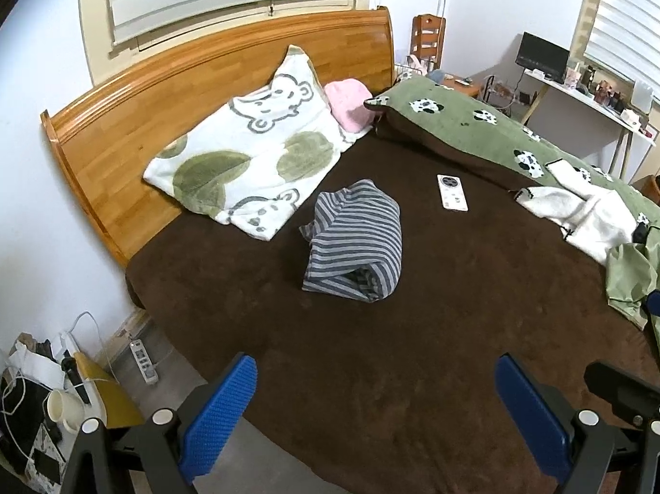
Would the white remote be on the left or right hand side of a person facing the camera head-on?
left
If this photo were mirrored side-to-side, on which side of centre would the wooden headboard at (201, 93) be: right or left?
right
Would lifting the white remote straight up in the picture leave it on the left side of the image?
no
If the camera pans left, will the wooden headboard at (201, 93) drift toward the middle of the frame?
yes
